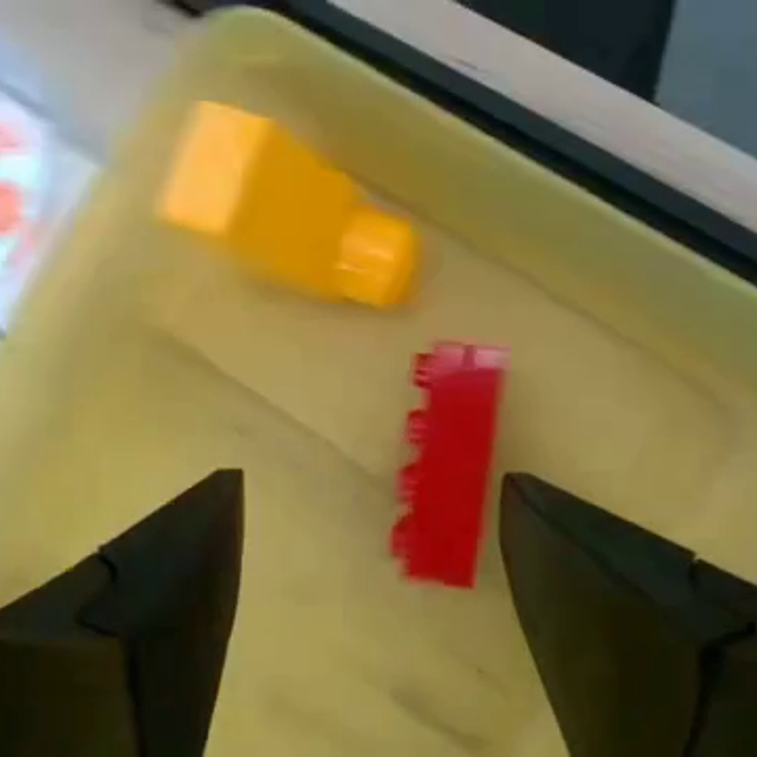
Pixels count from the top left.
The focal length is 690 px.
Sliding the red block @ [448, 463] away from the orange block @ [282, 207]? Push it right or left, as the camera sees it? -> right
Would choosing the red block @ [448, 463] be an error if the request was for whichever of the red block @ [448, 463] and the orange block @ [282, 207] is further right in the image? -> no
